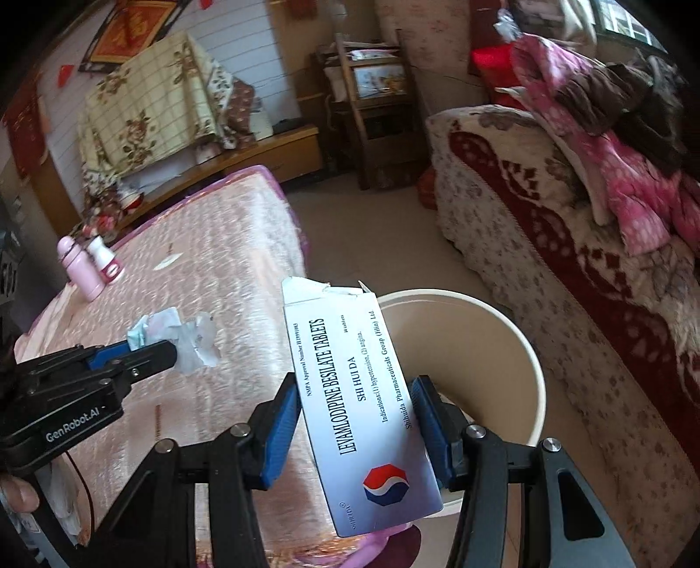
1. Looking at the opened white tablet box, how wide is it? Roughly is fine.
43 millimeters.
2. How far is the opened white tablet box from where the picture was taken? Roughly is fine.
104 millimeters.
